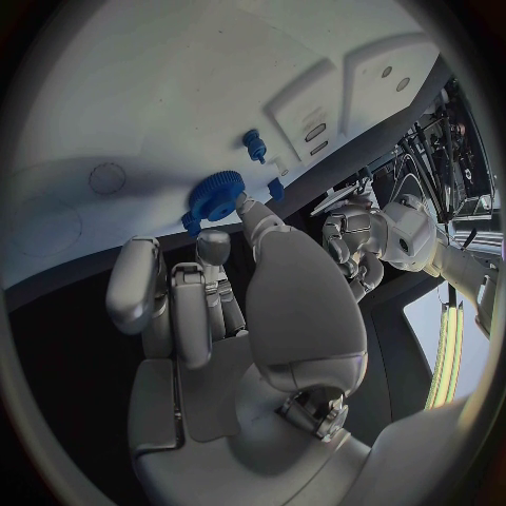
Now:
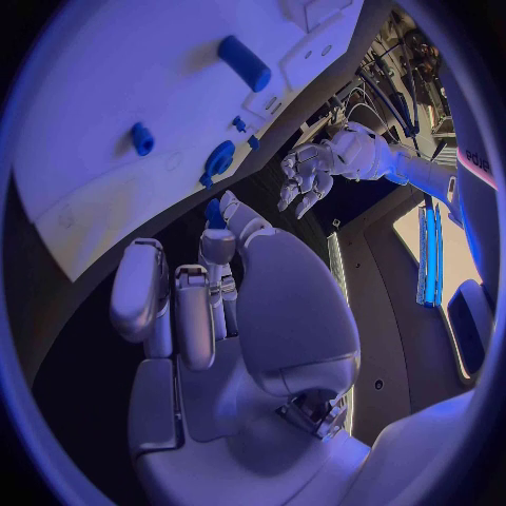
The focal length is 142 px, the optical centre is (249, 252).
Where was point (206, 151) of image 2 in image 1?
[187, 176]
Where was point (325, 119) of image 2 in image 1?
[351, 188]
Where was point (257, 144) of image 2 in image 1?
[281, 194]
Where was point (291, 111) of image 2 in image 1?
[330, 164]
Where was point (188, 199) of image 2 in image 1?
[168, 238]
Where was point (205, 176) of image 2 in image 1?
[189, 216]
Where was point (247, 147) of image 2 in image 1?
[265, 192]
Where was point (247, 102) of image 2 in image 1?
[277, 104]
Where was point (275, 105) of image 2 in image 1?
[319, 142]
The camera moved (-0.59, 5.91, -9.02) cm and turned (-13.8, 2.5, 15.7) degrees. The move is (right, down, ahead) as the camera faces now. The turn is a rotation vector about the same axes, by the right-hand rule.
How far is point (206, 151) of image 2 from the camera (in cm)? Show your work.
Same point in image 1: (187, 176)
Lens distortion: too large to triangulate
Estimated depth ≈ 17.3 cm
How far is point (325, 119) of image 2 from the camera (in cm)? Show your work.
Same point in image 1: (351, 188)
Lens distortion: too large to triangulate
Estimated depth ≈ 109.4 cm
